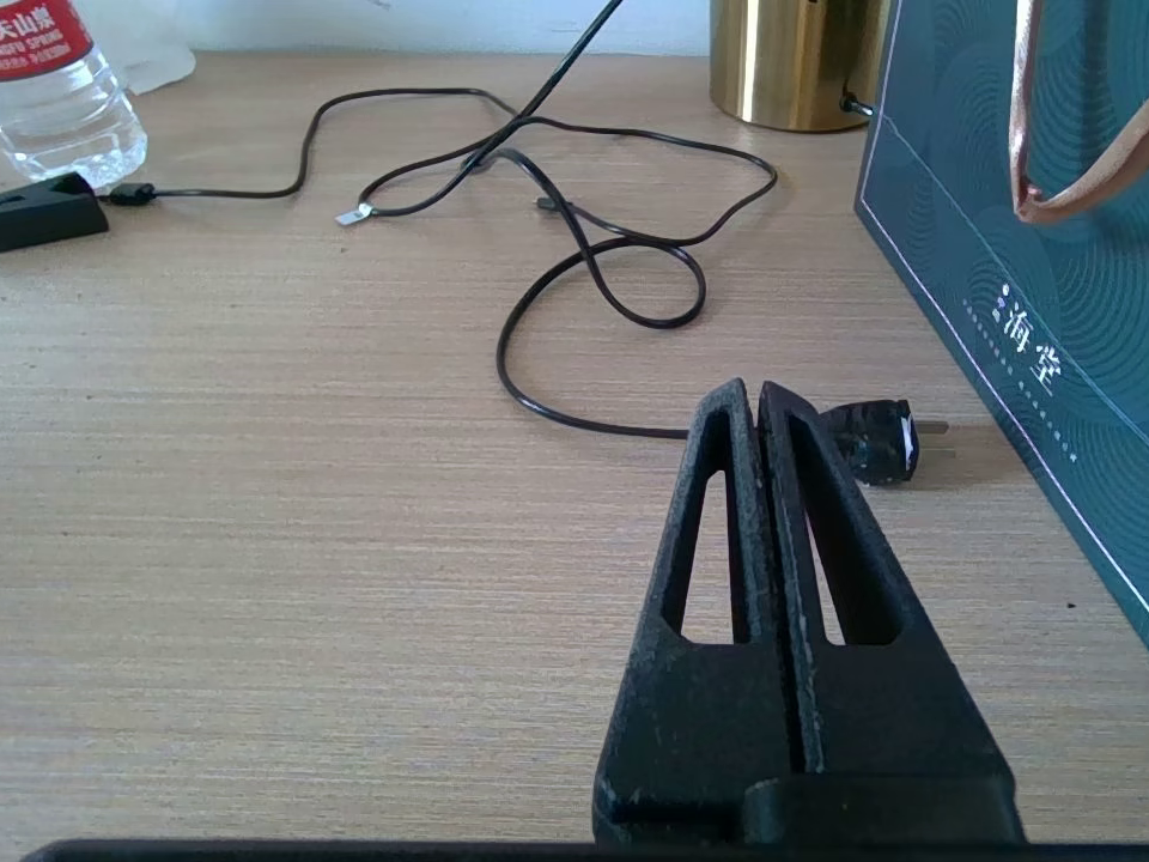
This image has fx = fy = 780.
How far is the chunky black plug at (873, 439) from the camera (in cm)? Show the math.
Physical size ~ 3.2 cm
Edge pixels: (864, 401), (885, 487)
Apparent size = sqrt((885 - 864)**2 + (487 - 401)**2) = 89 px
Depth = focal length * physical size / apparent size = 780 * 3.2 / 89 = 28.0 cm
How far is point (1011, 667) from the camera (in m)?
0.241
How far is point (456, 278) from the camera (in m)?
0.373
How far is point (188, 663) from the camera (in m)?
0.242
